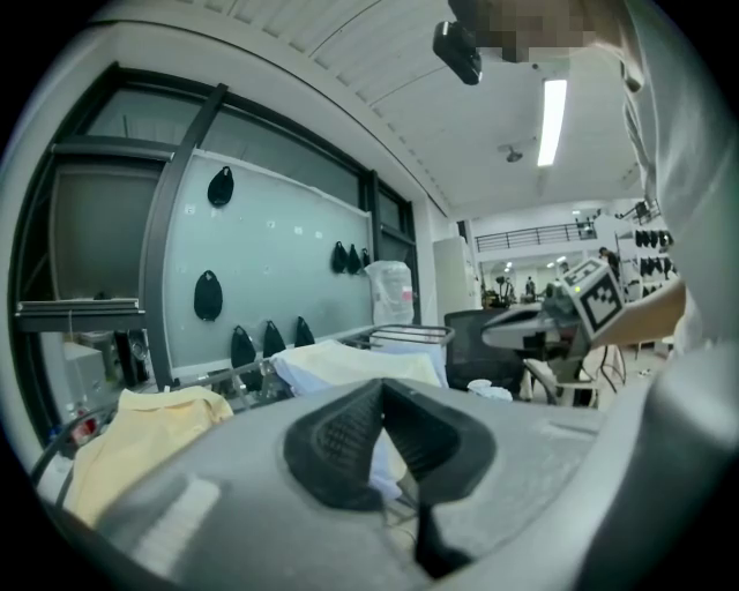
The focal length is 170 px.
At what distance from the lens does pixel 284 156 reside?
3.564ft

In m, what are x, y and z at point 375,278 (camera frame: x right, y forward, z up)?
(-0.011, 1.138, 0.085)

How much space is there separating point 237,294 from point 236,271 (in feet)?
0.43

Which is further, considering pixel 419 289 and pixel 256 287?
pixel 419 289

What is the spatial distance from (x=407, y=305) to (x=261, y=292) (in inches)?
35.69

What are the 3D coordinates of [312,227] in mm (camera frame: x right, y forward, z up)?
(-496, 1237, 486)

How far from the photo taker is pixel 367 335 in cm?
88.4

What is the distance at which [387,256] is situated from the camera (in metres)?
2.06

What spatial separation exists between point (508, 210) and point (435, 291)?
2.22 m

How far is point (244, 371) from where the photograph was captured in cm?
45.2

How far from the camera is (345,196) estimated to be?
5.372ft

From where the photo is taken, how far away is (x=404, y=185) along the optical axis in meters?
2.07

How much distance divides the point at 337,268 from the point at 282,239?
49.0 cm

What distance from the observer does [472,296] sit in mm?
2284

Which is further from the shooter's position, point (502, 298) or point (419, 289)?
point (502, 298)

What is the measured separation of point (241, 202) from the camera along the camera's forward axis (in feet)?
2.70

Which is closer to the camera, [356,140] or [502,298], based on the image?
[356,140]

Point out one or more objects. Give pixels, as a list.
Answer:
- cream garment [346,367]
- yellow garment [139,444]
